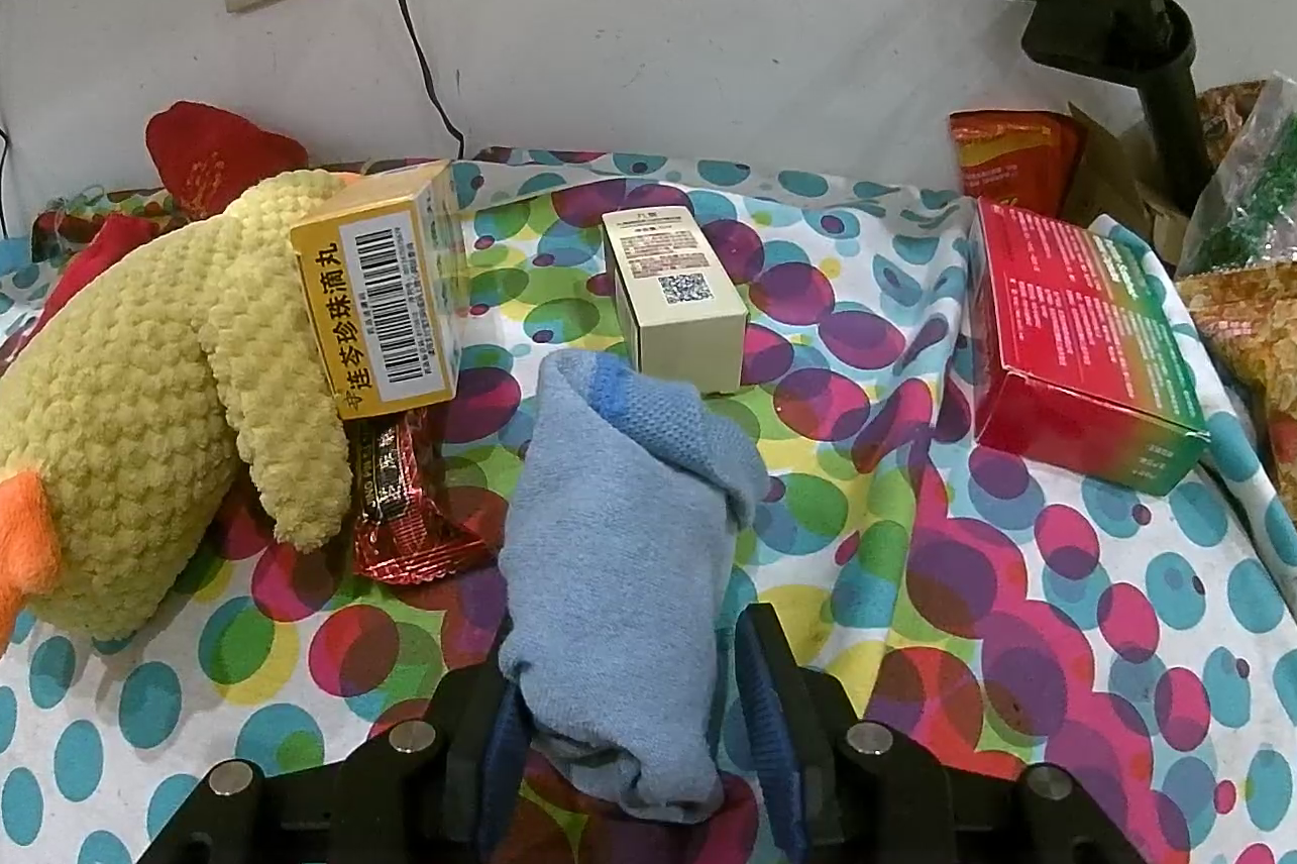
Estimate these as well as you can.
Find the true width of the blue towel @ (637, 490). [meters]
0.038 m

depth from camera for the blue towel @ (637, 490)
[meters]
0.102 m

